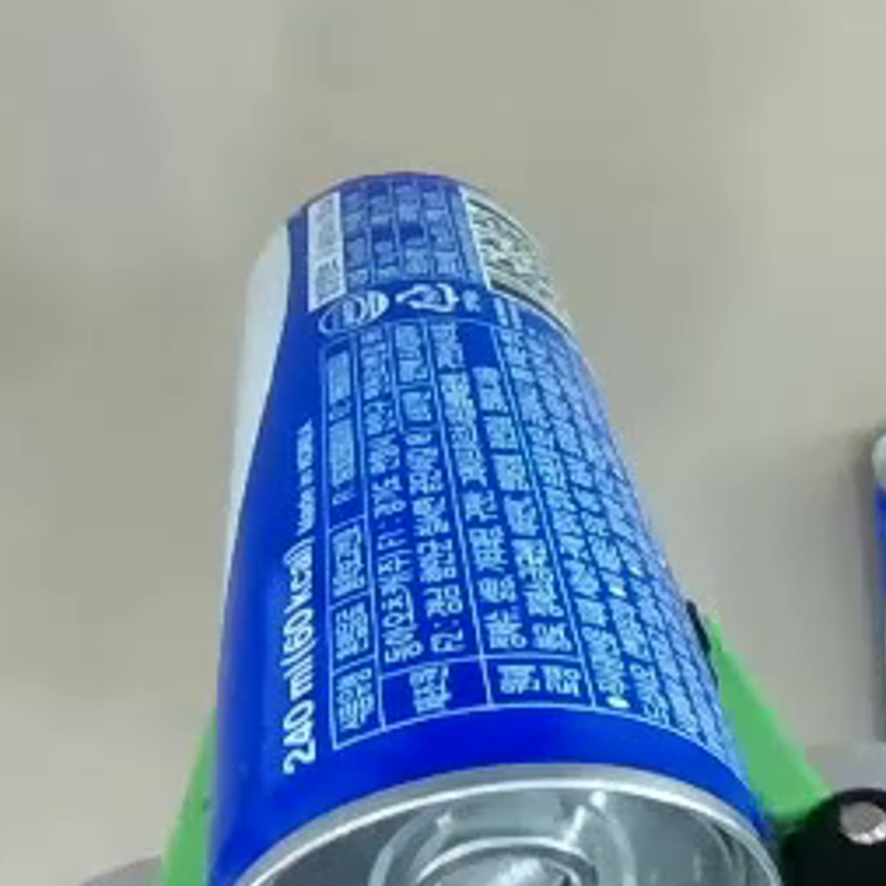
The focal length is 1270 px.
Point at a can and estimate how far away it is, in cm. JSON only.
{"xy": [492, 870], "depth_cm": 10.2}
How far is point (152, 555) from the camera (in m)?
0.330
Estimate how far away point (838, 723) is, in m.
0.368
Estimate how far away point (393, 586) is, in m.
0.112
